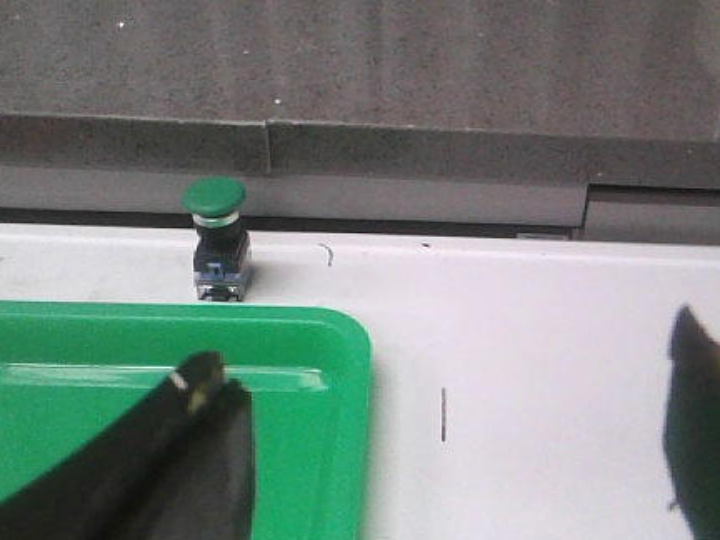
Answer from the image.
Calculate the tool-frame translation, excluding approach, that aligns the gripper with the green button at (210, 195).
Left by 0.146 meters, down by 0.117 meters
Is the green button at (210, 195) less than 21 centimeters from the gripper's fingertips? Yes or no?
No
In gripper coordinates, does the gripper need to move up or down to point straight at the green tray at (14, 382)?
Down
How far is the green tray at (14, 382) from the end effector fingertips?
0.438 meters
